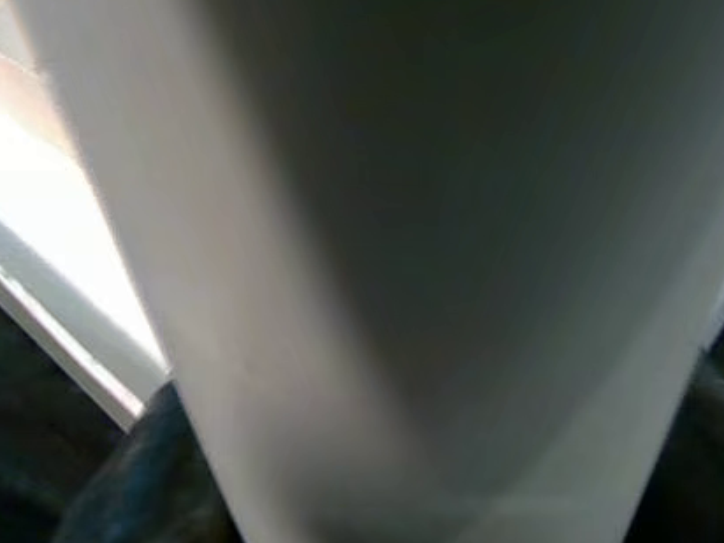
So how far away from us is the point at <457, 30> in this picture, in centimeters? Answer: The estimated depth of the point at <457, 30> from the camera is 3.9 centimeters.
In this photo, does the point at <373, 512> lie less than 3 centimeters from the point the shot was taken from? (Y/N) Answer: N
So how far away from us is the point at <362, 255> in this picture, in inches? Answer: From where the picture was taken, the point at <362, 255> is about 1.9 inches away.
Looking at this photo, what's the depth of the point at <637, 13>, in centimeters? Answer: Along the camera's viewing axis, the point at <637, 13> is 3.9 centimeters out.
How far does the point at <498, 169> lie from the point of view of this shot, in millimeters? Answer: The point at <498, 169> has a depth from the camera of 44 millimeters.
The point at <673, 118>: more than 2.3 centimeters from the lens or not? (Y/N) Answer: Y
